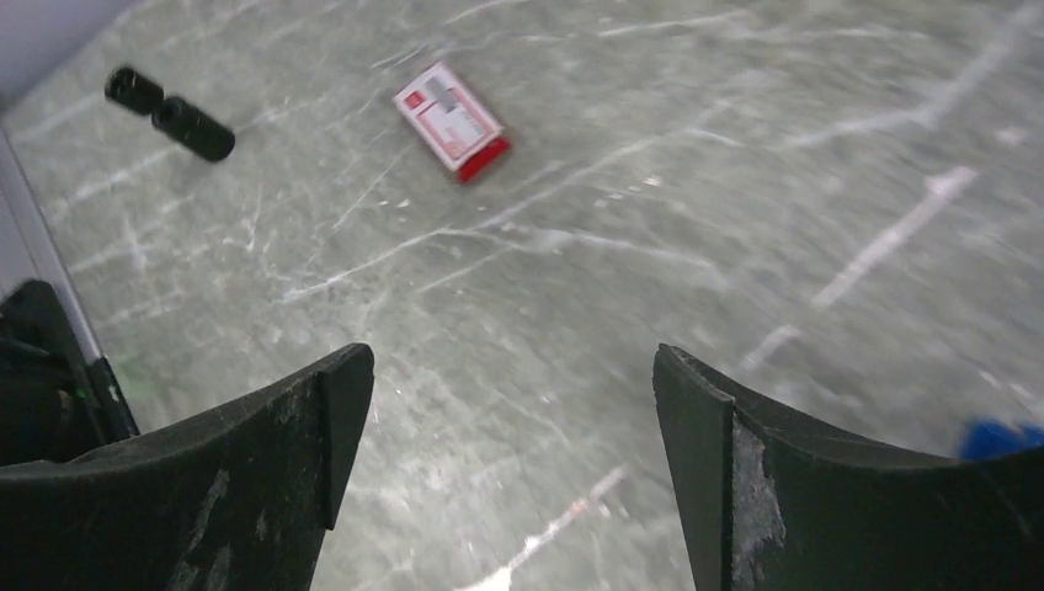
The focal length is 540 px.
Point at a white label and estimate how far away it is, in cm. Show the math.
Pixel: (454, 123)
Endpoints: (421, 136), (471, 95)
Apparent size = sqrt((471 - 421)**2 + (136 - 95)**2) = 65 px
True size ~ 3.8 cm
Distance = focal length * true size / apparent size = 540 * 3.8 / 65 = 31.6 cm
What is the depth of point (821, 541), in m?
0.06
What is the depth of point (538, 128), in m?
0.31
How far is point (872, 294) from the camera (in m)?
0.25
